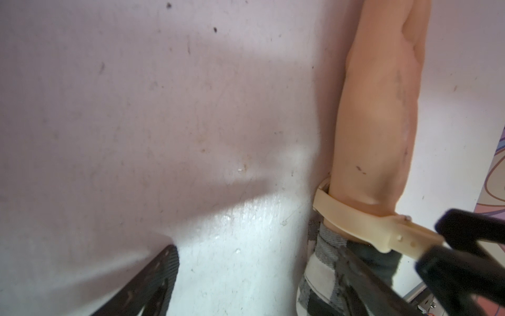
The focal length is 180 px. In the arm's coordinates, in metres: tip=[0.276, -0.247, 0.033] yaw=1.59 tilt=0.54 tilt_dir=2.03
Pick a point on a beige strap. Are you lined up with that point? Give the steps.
Beige strap: at (392, 232)
Where the gripper would land: (236, 233)
Gap right in the image ≈ 0.078 m
Gap up in the image ≈ 0.006 m
Image right, in the arm's axes = (cos(yaw), sin(yaw)) = (cos(1.59), sin(1.59)) = (-0.019, 1.000)
Image up, in the arm's axes = (-sin(yaw), cos(yaw)) = (-1.000, -0.019)
Move = gap right · image right + gap up · image up = 0.078 · (-0.019, 1.000) + 0.006 · (-1.000, -0.019) = (-0.007, 0.078) m
New position = tip + move = (0.276, -0.247) + (-0.007, 0.078) = (0.269, -0.169) m
Length of the move = √((-0.007)² + 0.078²) = 0.078 m
Lined up (within 0.02 m)? 0.078 ≥ 0.02, so no
